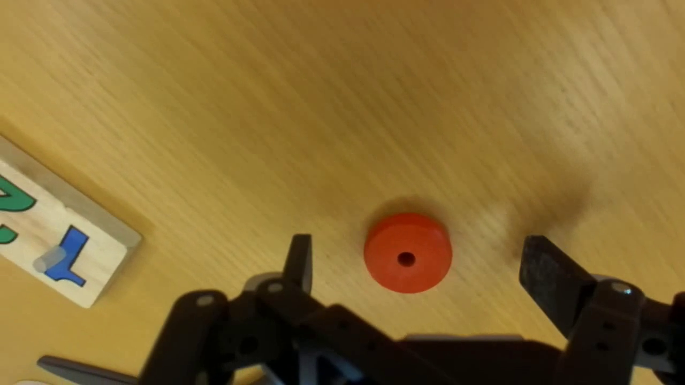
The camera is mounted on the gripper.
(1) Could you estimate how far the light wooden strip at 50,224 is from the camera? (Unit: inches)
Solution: Looks like 7.2 in.
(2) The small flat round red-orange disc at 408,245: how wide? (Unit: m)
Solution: I'd say 0.037 m.
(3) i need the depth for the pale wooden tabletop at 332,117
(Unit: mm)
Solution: I'd say 154 mm.
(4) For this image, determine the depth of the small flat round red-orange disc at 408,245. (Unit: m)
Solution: Around 0.163 m.
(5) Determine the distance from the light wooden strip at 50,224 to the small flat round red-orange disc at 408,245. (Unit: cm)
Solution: Roughly 16.5 cm in a straight line.
